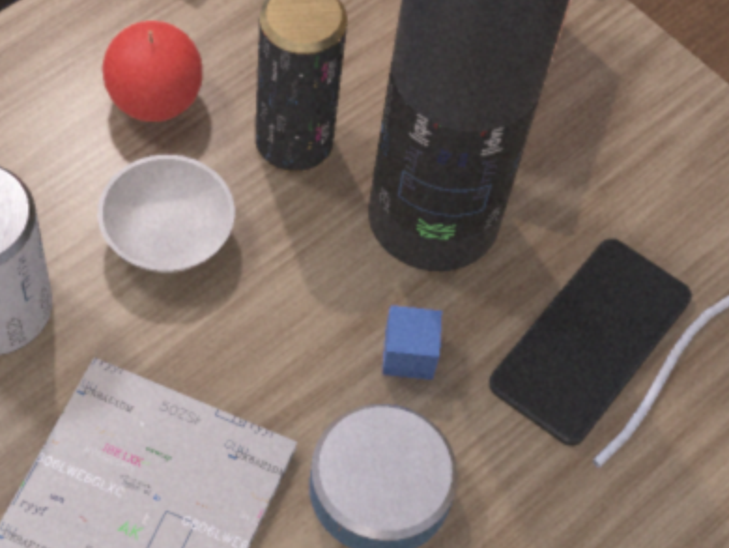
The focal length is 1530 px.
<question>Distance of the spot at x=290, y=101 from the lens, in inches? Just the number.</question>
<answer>37.5</answer>
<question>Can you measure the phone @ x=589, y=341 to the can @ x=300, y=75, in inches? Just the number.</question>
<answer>9.7</answer>
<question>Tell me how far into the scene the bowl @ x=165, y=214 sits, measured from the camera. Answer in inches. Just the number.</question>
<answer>39.1</answer>
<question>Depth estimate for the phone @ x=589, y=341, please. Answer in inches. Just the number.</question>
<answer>38.1</answer>
